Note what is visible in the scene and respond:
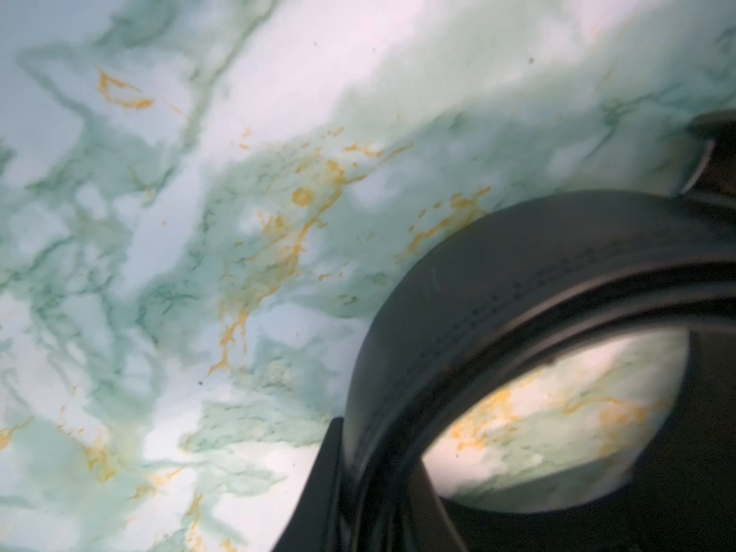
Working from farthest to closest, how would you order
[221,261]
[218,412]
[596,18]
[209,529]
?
[209,529]
[218,412]
[221,261]
[596,18]

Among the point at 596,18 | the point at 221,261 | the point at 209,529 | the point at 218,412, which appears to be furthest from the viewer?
the point at 209,529

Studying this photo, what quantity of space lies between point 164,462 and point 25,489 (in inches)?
2.54

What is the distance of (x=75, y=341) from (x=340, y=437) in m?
0.09

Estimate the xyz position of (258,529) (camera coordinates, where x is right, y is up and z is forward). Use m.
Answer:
(-0.046, -0.099, 0.133)

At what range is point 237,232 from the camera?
7.9cm

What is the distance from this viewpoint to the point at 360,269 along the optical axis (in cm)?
8.3

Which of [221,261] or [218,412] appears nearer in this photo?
[221,261]

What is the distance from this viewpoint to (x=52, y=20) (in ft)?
0.20

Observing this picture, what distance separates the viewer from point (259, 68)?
6.4 cm

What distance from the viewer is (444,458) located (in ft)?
0.36

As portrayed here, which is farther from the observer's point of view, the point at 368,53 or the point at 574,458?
the point at 574,458

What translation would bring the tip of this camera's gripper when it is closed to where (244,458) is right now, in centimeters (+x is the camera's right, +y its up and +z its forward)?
(-4.3, -1.6, 1.7)

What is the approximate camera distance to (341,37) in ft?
0.20

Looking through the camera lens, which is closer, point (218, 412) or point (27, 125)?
point (27, 125)

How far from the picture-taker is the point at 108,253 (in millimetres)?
83

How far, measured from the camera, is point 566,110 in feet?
0.22

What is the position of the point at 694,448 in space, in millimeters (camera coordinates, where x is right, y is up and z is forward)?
(96, -47, 95)

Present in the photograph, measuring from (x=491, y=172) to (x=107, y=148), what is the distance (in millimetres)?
91

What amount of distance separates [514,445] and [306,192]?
0.337 feet

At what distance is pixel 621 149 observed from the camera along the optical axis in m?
0.07

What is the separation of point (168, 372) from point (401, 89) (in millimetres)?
103

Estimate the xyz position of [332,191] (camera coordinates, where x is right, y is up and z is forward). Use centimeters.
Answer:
(-0.9, 1.9, 7.4)

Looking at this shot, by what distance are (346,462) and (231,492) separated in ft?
0.28

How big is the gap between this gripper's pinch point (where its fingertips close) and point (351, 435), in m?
0.03

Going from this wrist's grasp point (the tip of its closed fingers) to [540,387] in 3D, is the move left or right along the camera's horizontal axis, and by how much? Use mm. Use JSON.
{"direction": "right", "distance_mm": 54}

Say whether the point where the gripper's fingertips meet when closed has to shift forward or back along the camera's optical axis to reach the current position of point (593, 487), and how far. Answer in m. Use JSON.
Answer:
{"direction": "forward", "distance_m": 0.019}
